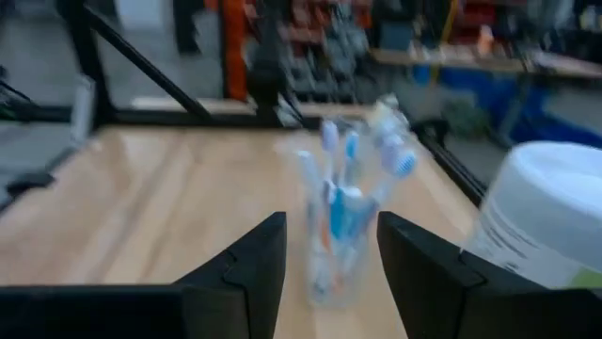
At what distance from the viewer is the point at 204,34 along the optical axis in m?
2.504

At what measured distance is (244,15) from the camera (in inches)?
89.71

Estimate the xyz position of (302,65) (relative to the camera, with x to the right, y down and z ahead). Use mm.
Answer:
(1, -742, 2146)

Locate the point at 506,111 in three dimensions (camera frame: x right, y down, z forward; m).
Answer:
(1.839, -0.530, 2.711)

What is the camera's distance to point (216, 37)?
2459mm

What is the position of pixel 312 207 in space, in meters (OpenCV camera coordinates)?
(0.012, 0.044, 0.358)

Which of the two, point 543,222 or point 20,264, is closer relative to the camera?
point 543,222

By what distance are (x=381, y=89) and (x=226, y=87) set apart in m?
1.640

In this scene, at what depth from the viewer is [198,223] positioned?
436 millimetres

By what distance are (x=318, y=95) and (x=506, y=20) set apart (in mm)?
3177

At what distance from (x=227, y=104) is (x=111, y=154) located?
325 mm

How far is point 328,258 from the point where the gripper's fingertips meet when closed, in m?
0.246

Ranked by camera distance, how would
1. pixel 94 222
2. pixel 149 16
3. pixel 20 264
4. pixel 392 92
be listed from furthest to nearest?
pixel 149 16 > pixel 392 92 > pixel 94 222 > pixel 20 264

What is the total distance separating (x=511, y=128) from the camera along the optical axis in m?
2.759

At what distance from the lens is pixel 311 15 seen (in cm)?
200.9

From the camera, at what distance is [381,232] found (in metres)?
0.102

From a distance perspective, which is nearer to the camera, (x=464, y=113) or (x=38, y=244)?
(x=38, y=244)

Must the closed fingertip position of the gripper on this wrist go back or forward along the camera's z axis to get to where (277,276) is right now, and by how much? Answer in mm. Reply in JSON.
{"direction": "back", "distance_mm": 22}

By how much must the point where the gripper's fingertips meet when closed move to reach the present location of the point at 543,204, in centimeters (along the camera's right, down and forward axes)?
(13.0, 0.1, 6.6)

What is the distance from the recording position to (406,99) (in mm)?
3304

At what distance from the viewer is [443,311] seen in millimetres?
65

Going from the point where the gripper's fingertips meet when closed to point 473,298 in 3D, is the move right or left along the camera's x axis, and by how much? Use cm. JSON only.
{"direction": "right", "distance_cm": 2.1}

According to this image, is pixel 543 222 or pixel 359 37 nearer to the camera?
pixel 543 222

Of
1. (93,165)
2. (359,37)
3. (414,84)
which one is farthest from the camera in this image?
(414,84)

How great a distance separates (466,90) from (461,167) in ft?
10.098

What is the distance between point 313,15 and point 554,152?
81.04 inches

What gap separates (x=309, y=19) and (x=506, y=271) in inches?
86.98
